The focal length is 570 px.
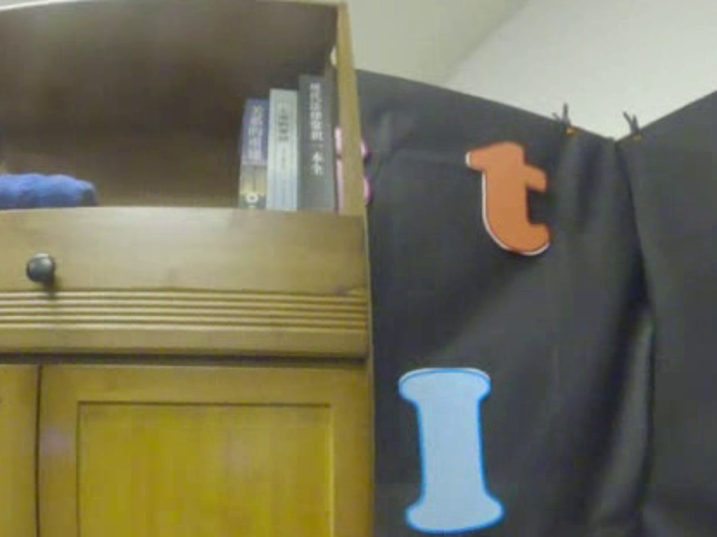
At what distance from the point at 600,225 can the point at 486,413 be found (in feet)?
1.974

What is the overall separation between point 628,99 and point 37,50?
1.531m

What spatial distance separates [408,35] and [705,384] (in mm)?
2275

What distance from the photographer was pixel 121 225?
18.30 inches

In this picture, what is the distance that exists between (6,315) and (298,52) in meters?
0.634

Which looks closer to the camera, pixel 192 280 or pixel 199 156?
pixel 192 280

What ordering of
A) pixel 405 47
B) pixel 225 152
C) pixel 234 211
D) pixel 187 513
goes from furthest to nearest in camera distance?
pixel 405 47, pixel 225 152, pixel 234 211, pixel 187 513

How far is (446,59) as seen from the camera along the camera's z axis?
8.890ft

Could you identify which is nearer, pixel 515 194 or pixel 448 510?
pixel 448 510

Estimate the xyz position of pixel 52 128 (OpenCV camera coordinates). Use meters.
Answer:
(-0.552, -0.334, 0.910)

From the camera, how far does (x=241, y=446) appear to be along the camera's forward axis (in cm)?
41.8

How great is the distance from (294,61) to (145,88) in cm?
25.3

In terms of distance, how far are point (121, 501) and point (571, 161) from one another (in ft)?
4.121

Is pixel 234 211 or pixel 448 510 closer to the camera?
pixel 234 211

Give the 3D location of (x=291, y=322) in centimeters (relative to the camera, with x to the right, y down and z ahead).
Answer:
(-5.8, 5.2, 47.1)

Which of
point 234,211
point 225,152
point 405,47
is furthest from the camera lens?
point 405,47

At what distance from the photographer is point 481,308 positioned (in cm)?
100.7

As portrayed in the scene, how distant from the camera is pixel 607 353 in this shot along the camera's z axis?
3.396 feet

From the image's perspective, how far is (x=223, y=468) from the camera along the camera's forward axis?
1.334 feet

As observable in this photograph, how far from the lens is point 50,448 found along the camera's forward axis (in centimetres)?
37.4

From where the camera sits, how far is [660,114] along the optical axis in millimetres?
1354

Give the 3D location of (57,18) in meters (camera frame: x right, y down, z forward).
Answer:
(-0.416, -0.461, 0.670)

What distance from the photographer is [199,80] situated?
0.860 metres
